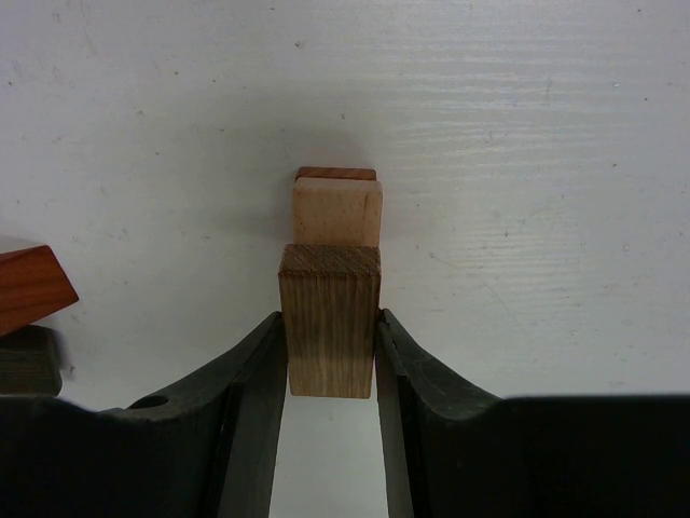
Query: Tell me the distance from the viewpoint to the tan block at pixel column 330, row 318. No need to be exact. Tell me briefly.
Result: 137 millimetres.
Query: Tell me the distance from the viewpoint to point column 56, row 296. No need to be exact. Tell me briefly.
Result: Its depth is about 190 millimetres.
Query: Need the farther of point column 601, row 108 and point column 177, row 493 from the camera. Tell me briefly.
Result: The farther one is point column 601, row 108.
